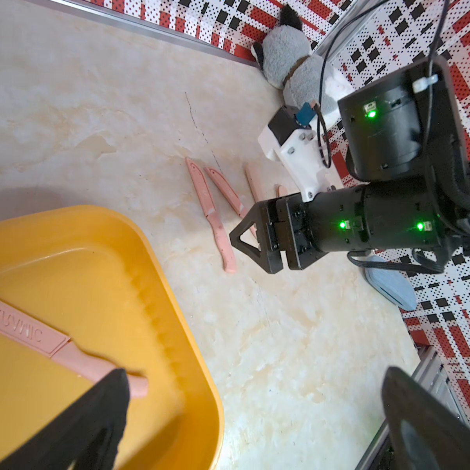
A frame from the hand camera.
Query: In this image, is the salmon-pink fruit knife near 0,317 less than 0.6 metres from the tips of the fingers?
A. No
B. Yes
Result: B. Yes
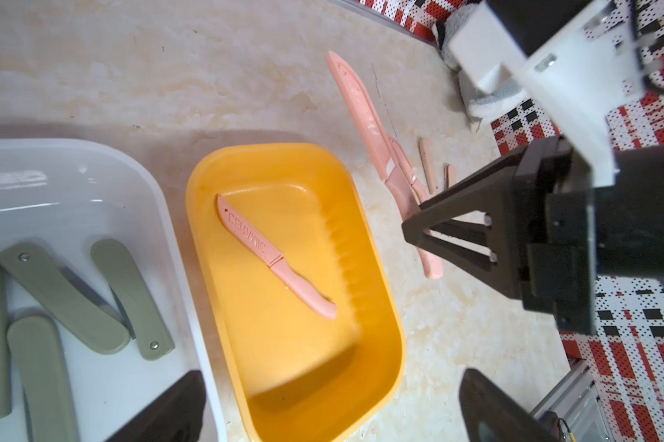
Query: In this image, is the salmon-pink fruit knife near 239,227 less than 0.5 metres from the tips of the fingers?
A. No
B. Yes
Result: B. Yes
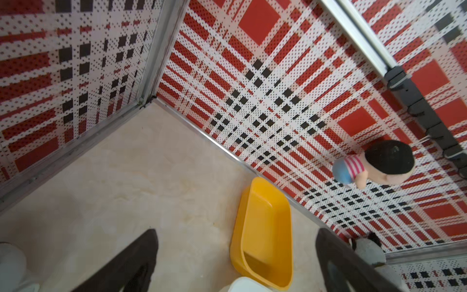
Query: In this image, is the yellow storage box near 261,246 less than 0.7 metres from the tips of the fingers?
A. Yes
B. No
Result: A. Yes
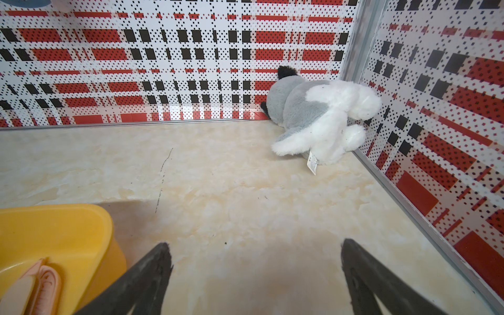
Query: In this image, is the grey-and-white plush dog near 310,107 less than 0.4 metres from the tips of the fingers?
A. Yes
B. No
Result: A. Yes
